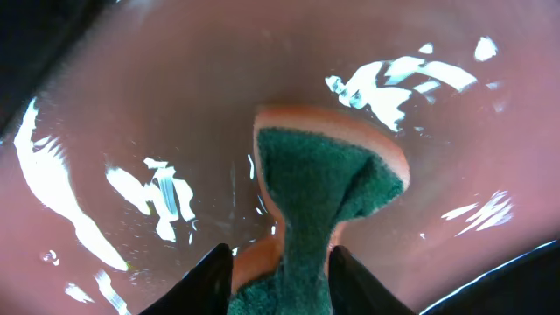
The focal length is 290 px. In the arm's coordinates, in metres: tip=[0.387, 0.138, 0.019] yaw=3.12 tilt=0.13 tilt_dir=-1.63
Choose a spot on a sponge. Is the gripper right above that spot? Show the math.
Sponge: at (333, 167)
Going straight down, the gripper lands at: (278, 259)
Error right in the image ~ 0.017 m
Error up in the image ~ 0.031 m
Image right, in the arm's axes = (cos(yaw), sin(yaw)) = (cos(3.12), sin(3.12)) = (-1.000, 0.022)
Image up, in the arm's axes = (-sin(yaw), cos(yaw)) = (-0.022, -1.000)
Move = error right * image right + error up * image up = 0.017 * (-1.000, 0.022) + 0.031 * (-0.022, -1.000) = (-0.018, -0.031) m
Goal = tip + move = (0.387, 0.138) + (-0.018, -0.031) = (0.369, 0.107) m
Distance to move = sqrt((-0.018)**2 + (-0.031)**2) = 0.036 m
Lined up (within 0.02 m)? 0.036 >= 0.02, so no
